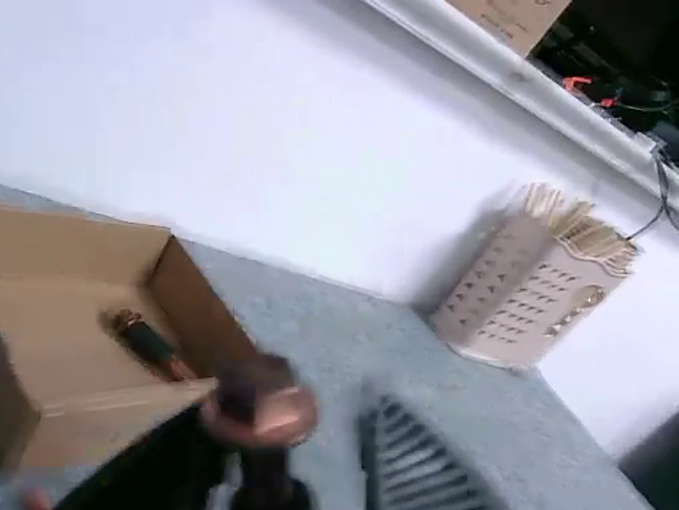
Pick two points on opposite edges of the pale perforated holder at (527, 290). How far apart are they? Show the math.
True size ~ 16.1 cm
Edge pixels: (479, 359), (567, 246)
Size in the image = sqrt((567 - 479)**2 + (359 - 246)**2) = 143 px
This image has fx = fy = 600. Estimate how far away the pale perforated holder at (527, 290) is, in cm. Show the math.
Depth = focal length * true size / size in the image = 600 * 16.1 / 143 = 67.6 cm
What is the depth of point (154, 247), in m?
0.43
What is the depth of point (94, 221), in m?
0.40
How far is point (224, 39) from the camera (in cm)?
44.5
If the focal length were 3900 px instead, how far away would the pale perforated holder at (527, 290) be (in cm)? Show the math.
Depth = focal length * true size / size in the image = 3900 * 16.1 / 143 = 439.1 cm
